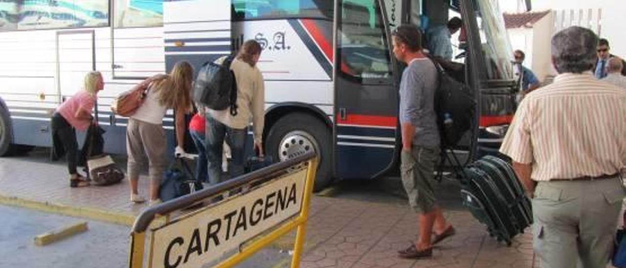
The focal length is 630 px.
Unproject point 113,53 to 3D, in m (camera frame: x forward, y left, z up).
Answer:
(7.96, 2.53, 1.02)

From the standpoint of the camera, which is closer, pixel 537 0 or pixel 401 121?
pixel 401 121

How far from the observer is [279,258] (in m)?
5.02

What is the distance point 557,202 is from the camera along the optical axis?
2863 mm

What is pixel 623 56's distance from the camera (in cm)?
1877

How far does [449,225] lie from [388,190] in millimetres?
2186

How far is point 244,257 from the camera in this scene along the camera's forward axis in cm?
271

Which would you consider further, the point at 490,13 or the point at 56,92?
the point at 56,92

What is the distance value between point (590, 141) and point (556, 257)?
56 centimetres

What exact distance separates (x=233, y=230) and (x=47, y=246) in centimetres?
340

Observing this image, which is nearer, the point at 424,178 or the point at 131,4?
the point at 424,178

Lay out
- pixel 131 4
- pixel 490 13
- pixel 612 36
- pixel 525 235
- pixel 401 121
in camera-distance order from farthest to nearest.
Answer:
pixel 612 36 → pixel 131 4 → pixel 490 13 → pixel 525 235 → pixel 401 121

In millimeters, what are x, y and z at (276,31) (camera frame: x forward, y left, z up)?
(6789, 393, 1111)

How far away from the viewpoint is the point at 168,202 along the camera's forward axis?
7.29 ft

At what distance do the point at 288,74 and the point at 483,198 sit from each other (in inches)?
108

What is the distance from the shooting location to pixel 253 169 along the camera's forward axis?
18.4ft

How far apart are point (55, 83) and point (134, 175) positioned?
2.86m

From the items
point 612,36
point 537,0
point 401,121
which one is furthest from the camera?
point 537,0

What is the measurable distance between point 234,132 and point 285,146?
1217mm

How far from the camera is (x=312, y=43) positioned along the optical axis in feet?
21.7

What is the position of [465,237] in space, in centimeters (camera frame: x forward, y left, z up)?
(538, -131, -88)

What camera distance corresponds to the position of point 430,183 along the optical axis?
4.66m

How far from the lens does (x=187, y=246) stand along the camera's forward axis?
2307 mm
